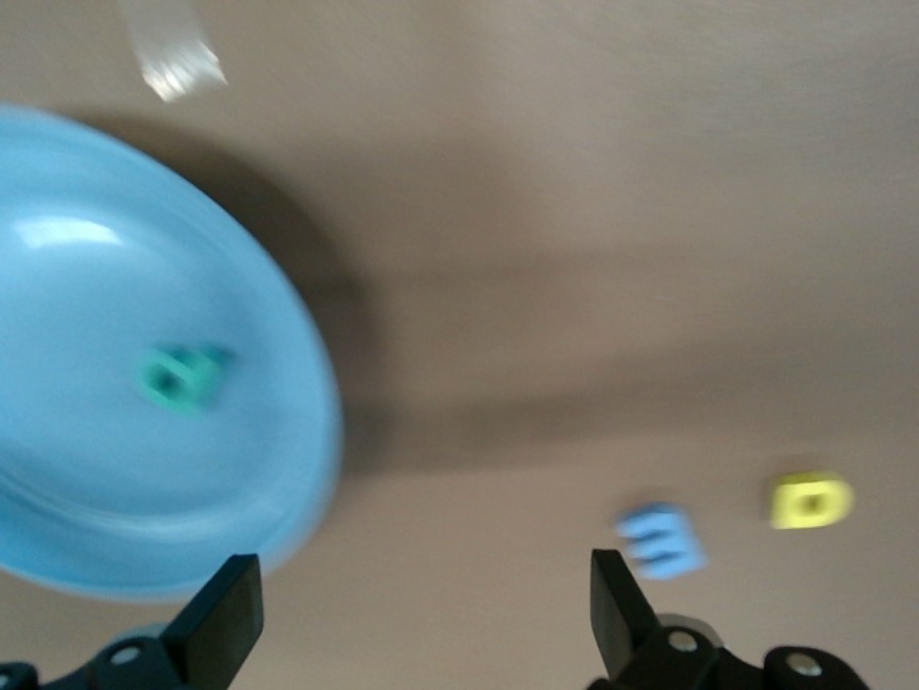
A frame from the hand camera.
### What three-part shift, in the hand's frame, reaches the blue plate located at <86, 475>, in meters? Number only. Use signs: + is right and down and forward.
(-0.156, -0.001, 0.079)

